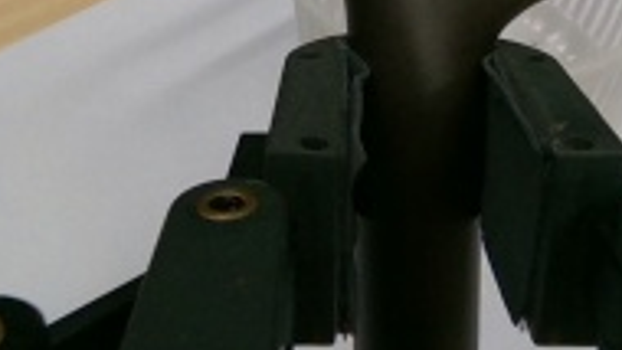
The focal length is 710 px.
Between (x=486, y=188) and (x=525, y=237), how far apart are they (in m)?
0.018

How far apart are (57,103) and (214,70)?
0.203ft

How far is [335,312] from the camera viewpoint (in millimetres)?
84

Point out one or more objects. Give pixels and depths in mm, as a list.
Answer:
- comb [417,14]: 96 mm

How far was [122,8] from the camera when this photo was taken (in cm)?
31.1

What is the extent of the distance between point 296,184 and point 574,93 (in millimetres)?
39

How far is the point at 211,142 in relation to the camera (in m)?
0.271

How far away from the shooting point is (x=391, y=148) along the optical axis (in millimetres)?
101

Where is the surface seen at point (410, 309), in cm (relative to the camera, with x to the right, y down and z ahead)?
(1.5, 1.9, 10.5)

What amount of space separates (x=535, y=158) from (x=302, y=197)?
2.6 cm

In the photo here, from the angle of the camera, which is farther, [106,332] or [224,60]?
[224,60]

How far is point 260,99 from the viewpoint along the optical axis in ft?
0.926

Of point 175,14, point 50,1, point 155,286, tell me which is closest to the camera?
point 155,286

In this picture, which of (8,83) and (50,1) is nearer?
(8,83)

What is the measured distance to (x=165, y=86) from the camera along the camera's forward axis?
0.286 meters

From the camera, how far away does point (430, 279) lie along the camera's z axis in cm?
10.4

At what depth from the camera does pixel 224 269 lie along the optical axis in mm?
66

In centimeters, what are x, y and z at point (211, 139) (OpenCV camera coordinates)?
(-3.7, -1.4, 27.3)
